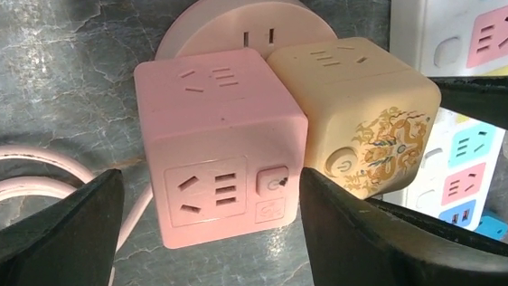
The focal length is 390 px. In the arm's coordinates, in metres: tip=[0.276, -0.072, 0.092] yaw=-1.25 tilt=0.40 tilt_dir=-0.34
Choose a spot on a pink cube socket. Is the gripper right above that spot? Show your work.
Pink cube socket: pixel (223, 120)
Where the gripper would land: (210, 175)
Error right in the image ~ 0.004 m
Error up in the image ~ 0.026 m
Image right, in the arm's axes = (cos(yaw), sin(yaw)) = (cos(-1.25), sin(-1.25)) = (0.315, -0.949)
Image up, in the arm's axes = (-sin(yaw), cos(yaw)) = (0.949, 0.315)
Move = error right * image right + error up * image up = 0.004 * (0.315, -0.949) + 0.026 * (0.949, 0.315) = (0.026, 0.004) m
Target = tip + move = (0.276, -0.072) + (0.026, 0.004) = (0.302, -0.068) m
Length of the move = sqrt(0.026**2 + 0.004**2) = 0.026 m
Lined up (within 0.02 m)? 0.026 >= 0.02, so no
